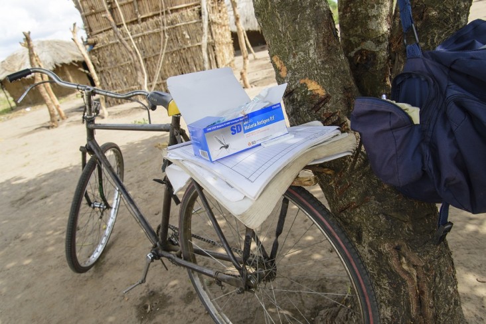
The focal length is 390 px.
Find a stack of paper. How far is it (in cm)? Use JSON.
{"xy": [257, 168], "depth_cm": 69.3}
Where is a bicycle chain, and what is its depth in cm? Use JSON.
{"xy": [205, 240], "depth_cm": 116.1}
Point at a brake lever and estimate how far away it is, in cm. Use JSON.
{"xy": [32, 86], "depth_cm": 124.2}
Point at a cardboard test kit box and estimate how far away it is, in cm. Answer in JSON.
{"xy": [226, 113], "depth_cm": 80.9}
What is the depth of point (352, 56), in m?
0.848
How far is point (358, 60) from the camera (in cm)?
84.5
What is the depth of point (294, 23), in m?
0.773
